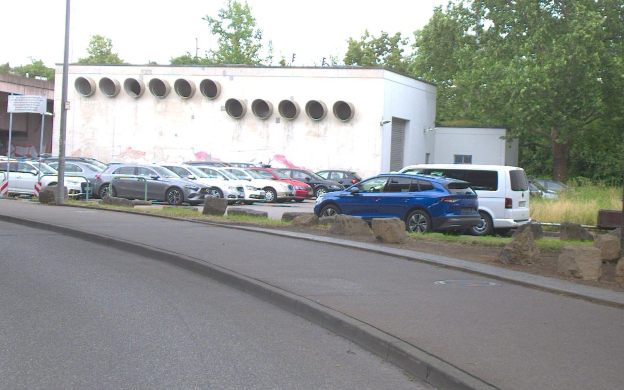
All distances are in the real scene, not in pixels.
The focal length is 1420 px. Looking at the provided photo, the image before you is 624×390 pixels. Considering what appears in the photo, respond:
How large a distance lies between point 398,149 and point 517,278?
191 feet

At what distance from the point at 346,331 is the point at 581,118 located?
226 ft

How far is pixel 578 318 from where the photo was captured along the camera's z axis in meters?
12.7

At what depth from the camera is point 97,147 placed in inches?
3107

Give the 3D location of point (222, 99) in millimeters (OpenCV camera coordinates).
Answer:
(-4855, -5136, 76576)

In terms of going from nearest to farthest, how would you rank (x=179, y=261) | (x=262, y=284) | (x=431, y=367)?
(x=431, y=367), (x=262, y=284), (x=179, y=261)

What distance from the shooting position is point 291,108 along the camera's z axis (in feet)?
247

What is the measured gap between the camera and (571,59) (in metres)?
77.8

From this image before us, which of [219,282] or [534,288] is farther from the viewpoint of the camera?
[219,282]

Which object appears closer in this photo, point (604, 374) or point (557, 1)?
point (604, 374)

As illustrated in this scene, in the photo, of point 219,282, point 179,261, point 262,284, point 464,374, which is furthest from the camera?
point 179,261

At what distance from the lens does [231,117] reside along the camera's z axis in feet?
251

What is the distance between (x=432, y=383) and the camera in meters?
9.68

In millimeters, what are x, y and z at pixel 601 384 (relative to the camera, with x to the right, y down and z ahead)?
(1815, 1180, 8941)

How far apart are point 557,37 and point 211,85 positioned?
19500mm

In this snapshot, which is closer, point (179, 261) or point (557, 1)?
point (179, 261)

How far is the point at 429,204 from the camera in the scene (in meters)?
36.1

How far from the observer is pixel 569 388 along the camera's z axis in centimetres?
868

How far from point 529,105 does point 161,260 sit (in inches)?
2330

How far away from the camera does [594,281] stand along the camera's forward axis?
17.3 meters

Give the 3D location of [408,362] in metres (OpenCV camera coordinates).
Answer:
(0.71, 1.22, 10.41)

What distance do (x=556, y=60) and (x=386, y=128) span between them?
39.9 feet

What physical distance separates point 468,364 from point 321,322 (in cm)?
339
